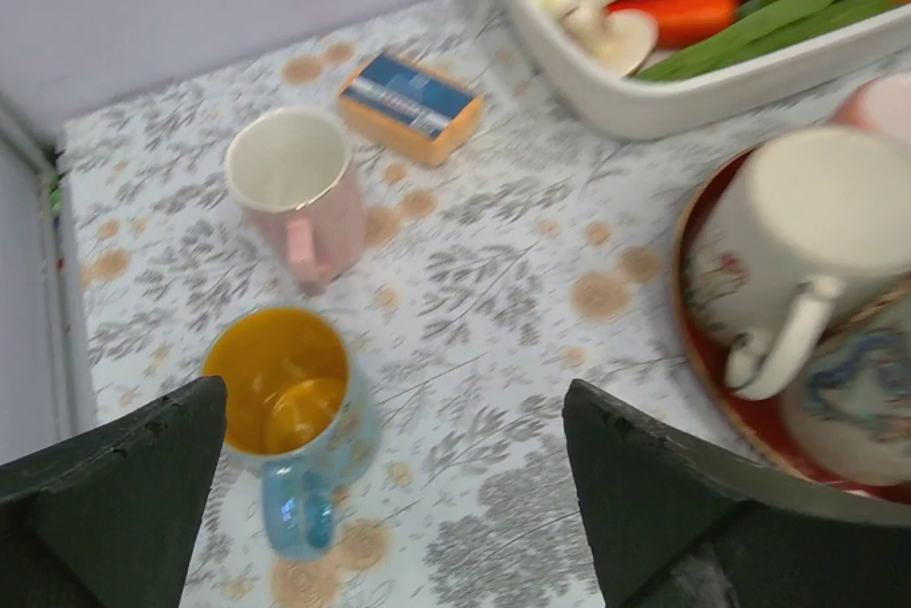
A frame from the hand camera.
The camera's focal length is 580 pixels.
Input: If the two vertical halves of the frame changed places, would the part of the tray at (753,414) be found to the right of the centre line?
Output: No
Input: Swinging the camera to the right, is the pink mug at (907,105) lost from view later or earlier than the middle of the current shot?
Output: Later
